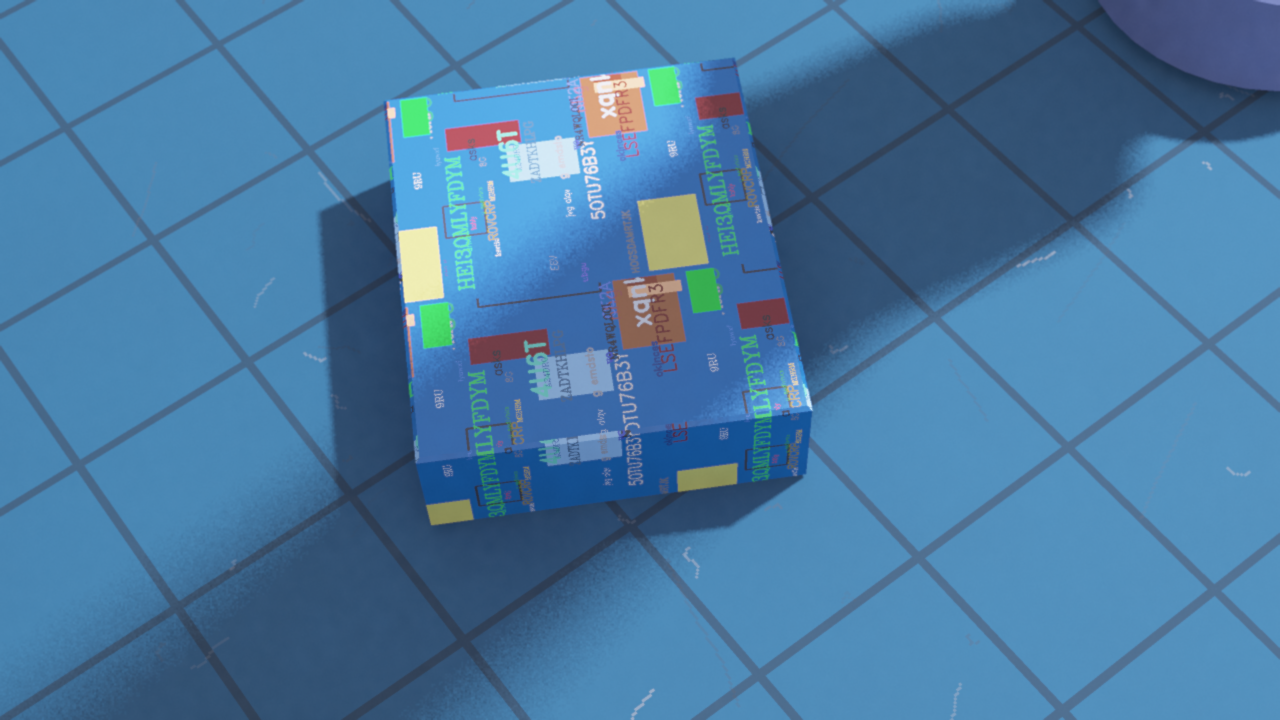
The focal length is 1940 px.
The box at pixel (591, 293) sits 14.9 inches from the camera.
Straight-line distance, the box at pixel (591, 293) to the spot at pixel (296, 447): 2.7 inches.
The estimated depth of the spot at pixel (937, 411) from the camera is 15.5 inches.
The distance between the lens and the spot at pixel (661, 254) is 15.1 inches.
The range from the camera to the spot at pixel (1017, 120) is 17.0 inches.
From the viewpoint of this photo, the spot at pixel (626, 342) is 14.7 inches away.
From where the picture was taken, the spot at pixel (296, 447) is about 15.5 inches away.
